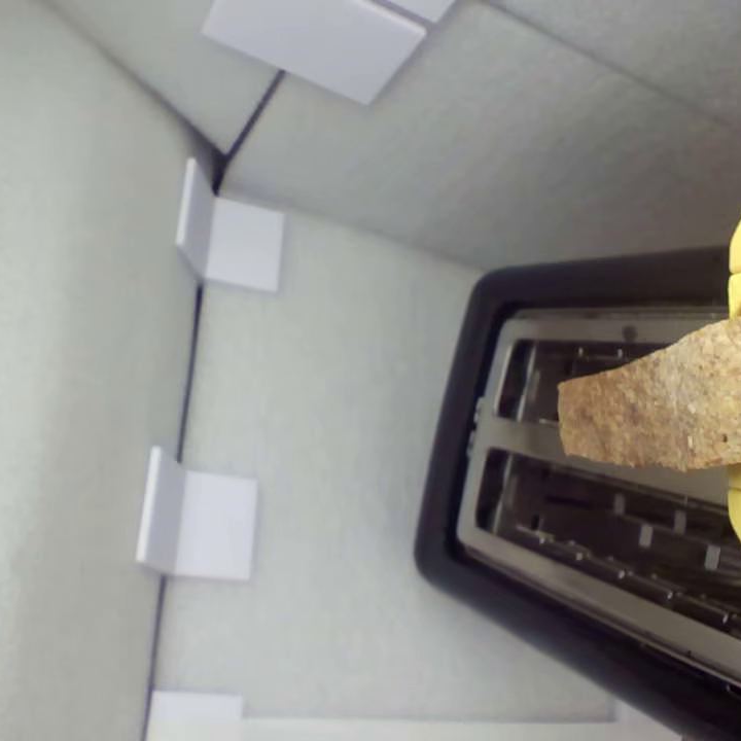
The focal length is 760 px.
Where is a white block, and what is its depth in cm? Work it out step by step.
Position in the image: (198, 510)
Edges: (191, 577), (205, 473)
Size in pixels = √((205 − 191)² + (577 − 473)²) = 105 px
True size ≈ 6.9 cm
Depth = focal length × true size / size in pixels = 760 × 6.9 / 105 = 49.9 cm
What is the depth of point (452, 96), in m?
0.481
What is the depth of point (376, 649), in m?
0.556
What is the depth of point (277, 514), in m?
0.545
